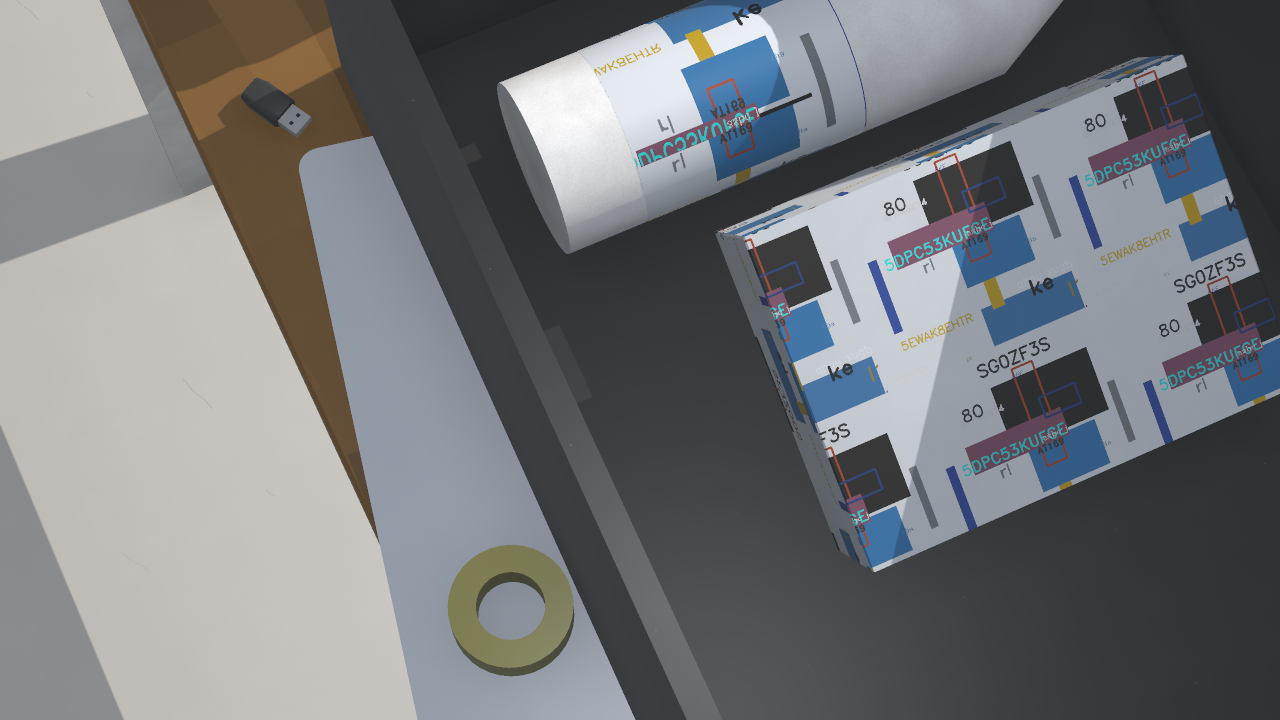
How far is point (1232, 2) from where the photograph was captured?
1.181 metres

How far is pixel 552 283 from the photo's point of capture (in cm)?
122.7

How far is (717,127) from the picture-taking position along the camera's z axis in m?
1.170

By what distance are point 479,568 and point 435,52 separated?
274mm

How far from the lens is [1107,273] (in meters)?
1.133

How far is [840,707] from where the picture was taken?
1.160 m

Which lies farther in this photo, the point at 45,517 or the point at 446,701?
the point at 45,517

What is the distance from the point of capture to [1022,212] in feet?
3.686

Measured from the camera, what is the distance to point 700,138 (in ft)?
3.838

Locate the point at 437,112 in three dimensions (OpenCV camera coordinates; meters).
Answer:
(-0.082, -0.100, 1.019)

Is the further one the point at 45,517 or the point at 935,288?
the point at 45,517

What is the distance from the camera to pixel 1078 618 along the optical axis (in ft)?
3.851

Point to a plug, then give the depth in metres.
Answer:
(275,106), 1.249 metres

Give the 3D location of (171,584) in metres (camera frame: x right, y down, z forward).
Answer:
(-0.341, 0.163, 1.828)

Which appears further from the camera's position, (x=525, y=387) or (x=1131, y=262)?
(x=1131, y=262)

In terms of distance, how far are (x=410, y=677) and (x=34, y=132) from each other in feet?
3.009

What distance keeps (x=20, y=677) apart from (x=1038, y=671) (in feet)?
2.958

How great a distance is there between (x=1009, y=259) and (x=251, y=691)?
0.859 meters
